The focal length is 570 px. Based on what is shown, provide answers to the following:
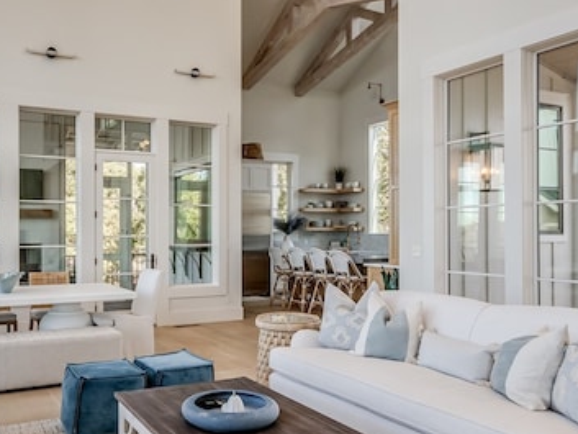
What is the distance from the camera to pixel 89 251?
6.52 meters

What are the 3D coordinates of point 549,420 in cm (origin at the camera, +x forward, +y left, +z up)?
(241, -102, -81)

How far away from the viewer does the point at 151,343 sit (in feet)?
16.2

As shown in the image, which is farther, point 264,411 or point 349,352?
point 349,352

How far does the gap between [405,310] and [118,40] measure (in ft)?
16.4

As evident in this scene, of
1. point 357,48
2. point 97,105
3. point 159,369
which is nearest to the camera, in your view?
point 159,369

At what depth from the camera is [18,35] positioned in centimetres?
616

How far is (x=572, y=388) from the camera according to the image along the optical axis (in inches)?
95.3

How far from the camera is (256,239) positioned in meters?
9.97

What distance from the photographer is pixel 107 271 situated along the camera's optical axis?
6701mm

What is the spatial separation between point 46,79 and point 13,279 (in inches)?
109

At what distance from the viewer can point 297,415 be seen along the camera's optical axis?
2357mm

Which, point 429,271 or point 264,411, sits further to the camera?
point 429,271

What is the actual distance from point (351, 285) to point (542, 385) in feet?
17.4

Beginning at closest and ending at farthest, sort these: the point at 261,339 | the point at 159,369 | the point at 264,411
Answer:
the point at 264,411
the point at 159,369
the point at 261,339

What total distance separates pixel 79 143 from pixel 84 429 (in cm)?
427

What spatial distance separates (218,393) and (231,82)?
5.79 m

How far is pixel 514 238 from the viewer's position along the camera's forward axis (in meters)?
4.81

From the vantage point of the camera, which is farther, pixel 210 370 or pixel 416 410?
pixel 210 370

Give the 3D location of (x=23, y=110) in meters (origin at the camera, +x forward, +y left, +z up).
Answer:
(6.25, 3.04, 1.22)

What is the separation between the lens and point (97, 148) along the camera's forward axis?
668 centimetres

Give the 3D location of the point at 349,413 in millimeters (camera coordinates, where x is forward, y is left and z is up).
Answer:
(3060, -310, -1042)

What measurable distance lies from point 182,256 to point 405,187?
9.91 feet
